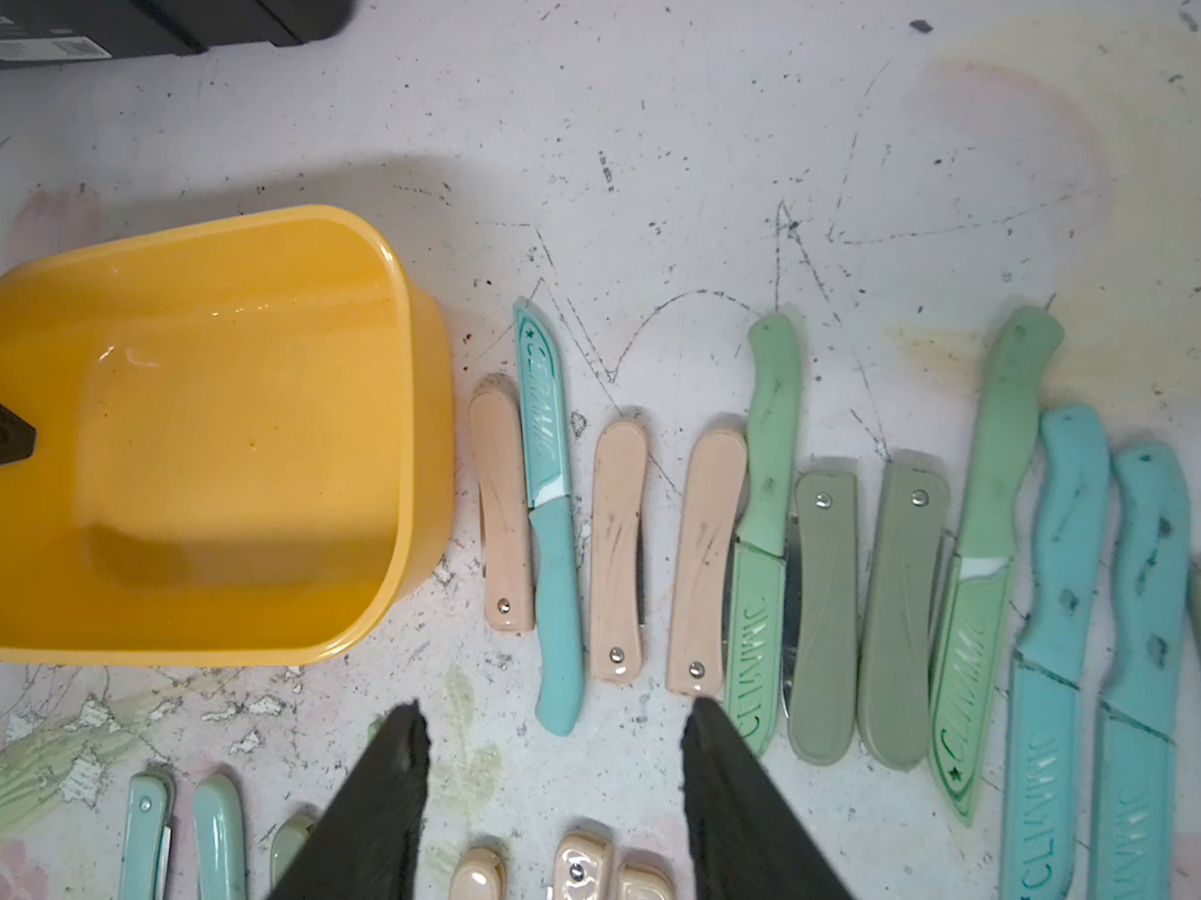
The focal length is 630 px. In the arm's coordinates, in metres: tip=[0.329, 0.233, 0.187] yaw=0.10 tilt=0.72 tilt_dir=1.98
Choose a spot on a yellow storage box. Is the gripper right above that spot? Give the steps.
Yellow storage box: pixel (204, 435)
Where the gripper would land: (657, 608)
Gap right in the image ≈ -0.232 m
Gap up in the image ≈ 0.074 m
Image right, in the arm's axes = (cos(yaw), sin(yaw)) = (cos(0.10), sin(0.10)) = (0.995, 0.100)
Image up, in the arm's axes = (-sin(yaw), cos(yaw)) = (-0.100, 0.995)
Move = gap right × image right + gap up × image up = -0.232 × (0.995, 0.100) + 0.074 × (-0.100, 0.995) = (-0.238, 0.050) m
Goal = tip + move = (0.329, 0.233) + (-0.238, 0.050) = (0.091, 0.283) m
Length of the move = √((-0.238)² + 0.050²) = 0.243 m
Lined up (within 0.02 m)? 0.243 ≥ 0.02, so no
